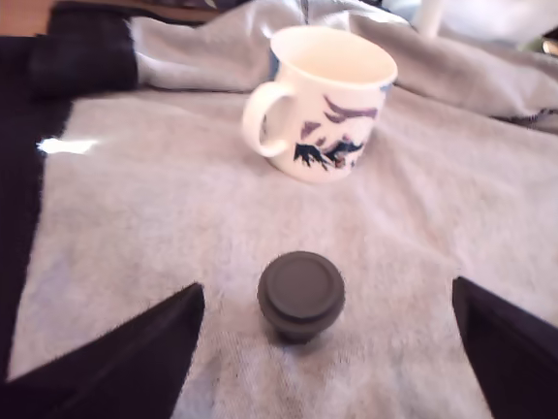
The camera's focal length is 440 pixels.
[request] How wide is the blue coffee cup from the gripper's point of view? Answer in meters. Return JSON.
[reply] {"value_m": 0.070}
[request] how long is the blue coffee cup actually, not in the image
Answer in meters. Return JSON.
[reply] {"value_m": 0.104}
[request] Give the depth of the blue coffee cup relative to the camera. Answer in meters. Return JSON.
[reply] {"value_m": 0.255}
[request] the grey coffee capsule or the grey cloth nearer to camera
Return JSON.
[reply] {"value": "grey coffee capsule"}
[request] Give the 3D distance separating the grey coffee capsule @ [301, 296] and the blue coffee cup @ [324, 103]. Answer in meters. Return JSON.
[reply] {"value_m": 0.122}
